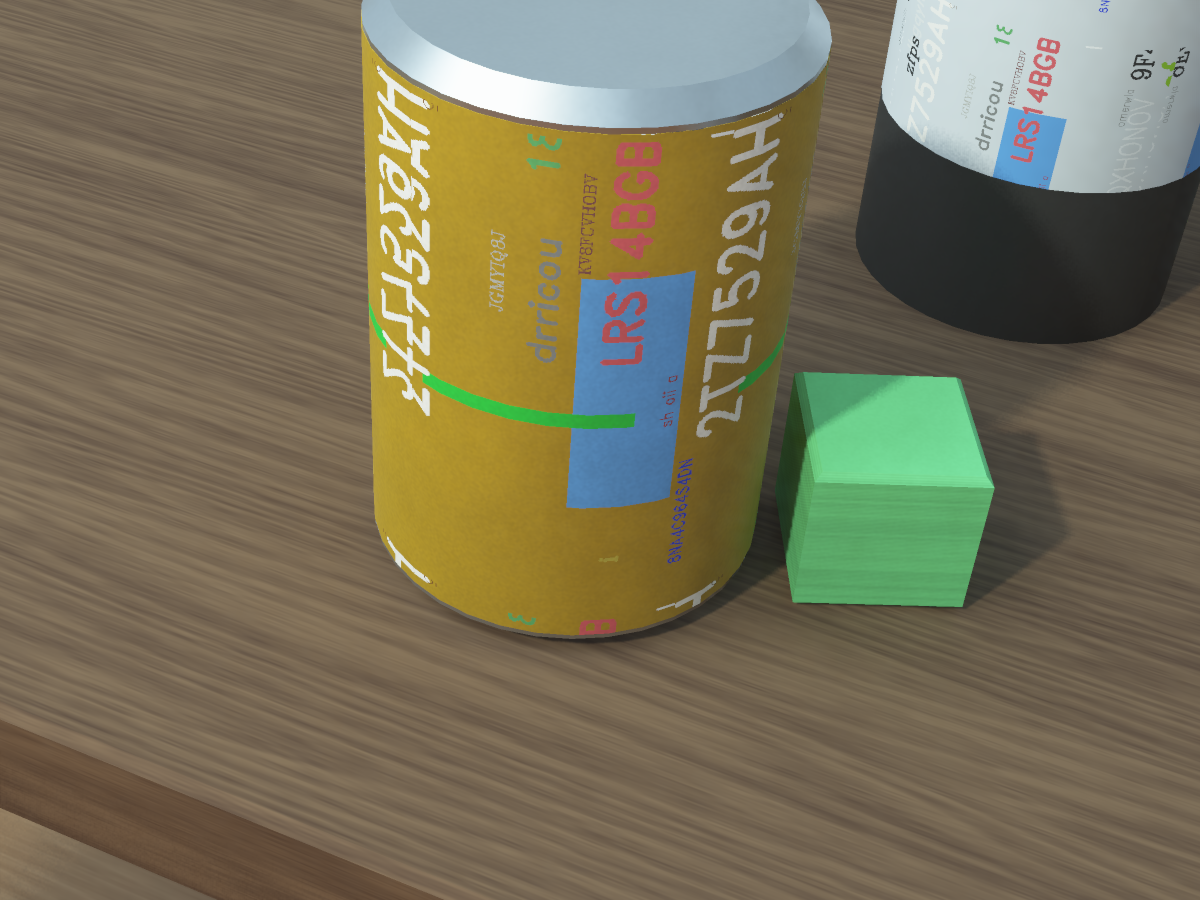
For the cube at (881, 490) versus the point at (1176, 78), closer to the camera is the cube at (881, 490).
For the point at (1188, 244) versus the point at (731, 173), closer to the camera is the point at (731, 173).
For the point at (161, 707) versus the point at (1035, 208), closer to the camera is the point at (161, 707).
